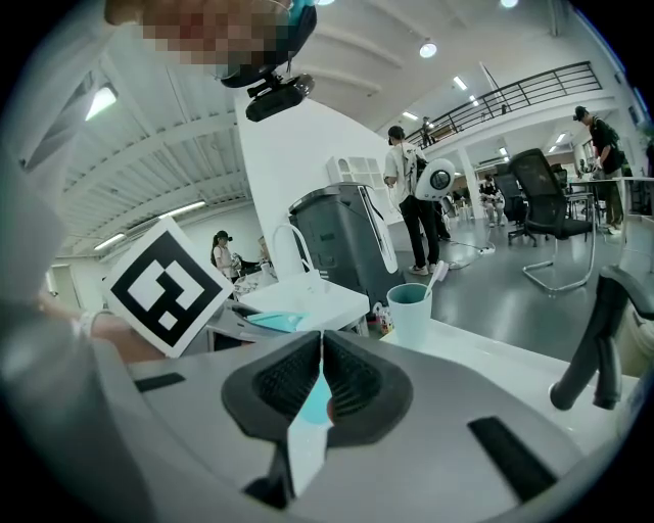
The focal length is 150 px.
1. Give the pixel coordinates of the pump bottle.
The camera can't see the pump bottle from here.
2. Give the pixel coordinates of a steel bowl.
This image doesn't seem to have a steel bowl in it.
3. Does this frame include the cup? (yes/no)
yes
4. Would the spot at pixel x=441, y=132 be farther from the viewpoint than the spot at pixel x=440, y=326? (yes/no)
yes
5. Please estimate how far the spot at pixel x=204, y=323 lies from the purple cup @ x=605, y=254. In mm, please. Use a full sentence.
I can't answer that: there isn't a purple cup in the photo.
